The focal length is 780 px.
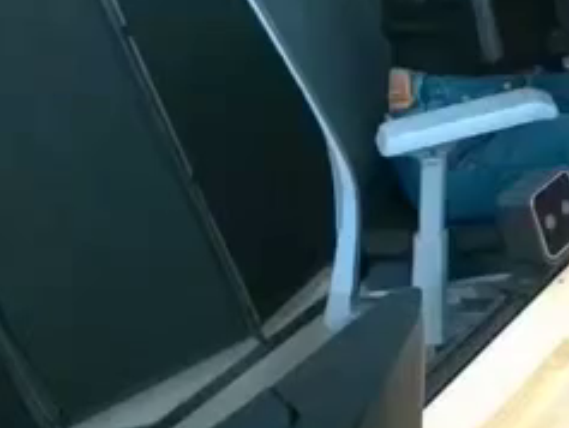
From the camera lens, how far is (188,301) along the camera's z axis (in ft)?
5.200

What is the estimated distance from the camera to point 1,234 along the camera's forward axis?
1.425 meters

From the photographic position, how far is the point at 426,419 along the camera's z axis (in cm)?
36.4

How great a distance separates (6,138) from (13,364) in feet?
1.222

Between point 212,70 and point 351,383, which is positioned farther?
point 212,70

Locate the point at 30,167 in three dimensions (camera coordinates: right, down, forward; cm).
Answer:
(-40.9, -8.0, 143.4)

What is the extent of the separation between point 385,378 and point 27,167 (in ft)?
4.671

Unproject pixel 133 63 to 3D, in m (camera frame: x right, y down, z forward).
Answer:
(-0.260, -0.269, 1.497)

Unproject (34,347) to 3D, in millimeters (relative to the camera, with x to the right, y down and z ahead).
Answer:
(-406, 223, 1462)

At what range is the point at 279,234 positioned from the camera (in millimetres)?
1672

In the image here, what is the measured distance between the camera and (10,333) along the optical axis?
1439mm

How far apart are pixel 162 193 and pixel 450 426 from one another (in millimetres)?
1232

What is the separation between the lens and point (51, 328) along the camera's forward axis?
147.2 cm

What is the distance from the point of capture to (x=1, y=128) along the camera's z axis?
1.409m

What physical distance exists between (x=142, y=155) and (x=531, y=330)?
1196 mm

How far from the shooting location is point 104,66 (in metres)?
1.474

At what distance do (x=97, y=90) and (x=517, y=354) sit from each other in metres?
1.207

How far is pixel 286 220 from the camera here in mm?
1675

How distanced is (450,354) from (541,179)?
0.380 feet
